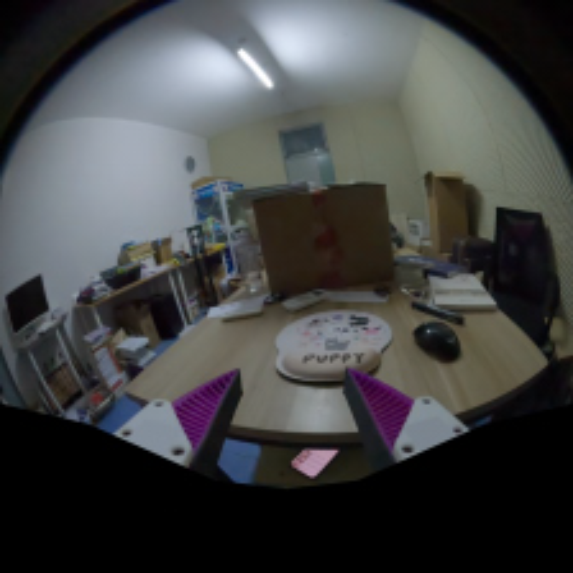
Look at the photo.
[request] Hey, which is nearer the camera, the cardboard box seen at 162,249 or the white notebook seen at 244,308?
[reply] The white notebook.
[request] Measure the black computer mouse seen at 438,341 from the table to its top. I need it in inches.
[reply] 1.4in.
